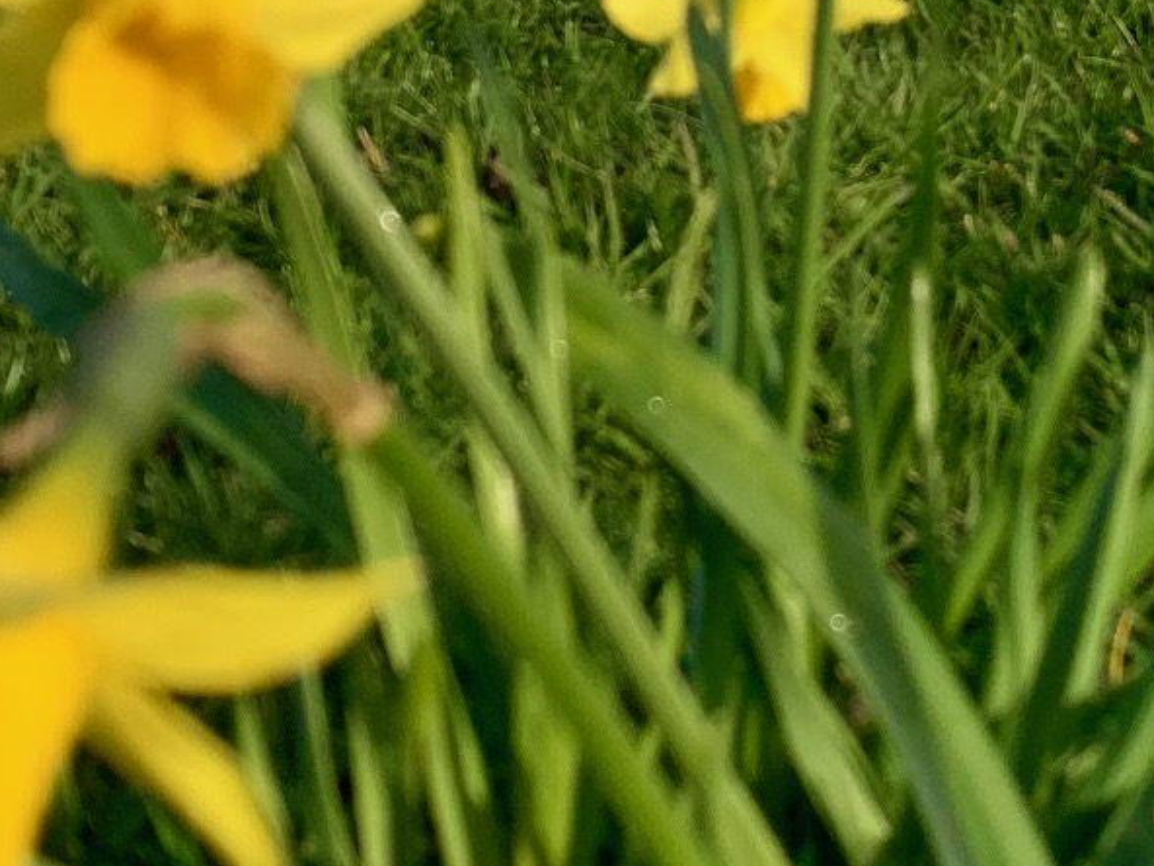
Q1. Give me the longest visible dimension of the daffodil petal at pixel (232, 623).
A1. About 2.5cm.

